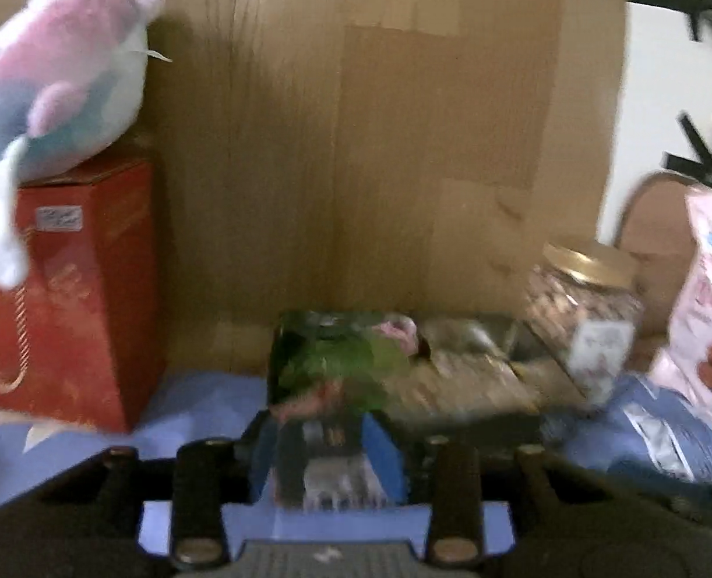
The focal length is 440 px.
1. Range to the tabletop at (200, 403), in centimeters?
32.8
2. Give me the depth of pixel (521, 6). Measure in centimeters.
28.3
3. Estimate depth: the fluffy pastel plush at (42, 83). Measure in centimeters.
17.3
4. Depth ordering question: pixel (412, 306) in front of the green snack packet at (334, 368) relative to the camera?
nope
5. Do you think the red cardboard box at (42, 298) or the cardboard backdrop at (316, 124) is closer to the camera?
red cardboard box
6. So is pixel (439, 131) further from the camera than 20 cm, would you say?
yep
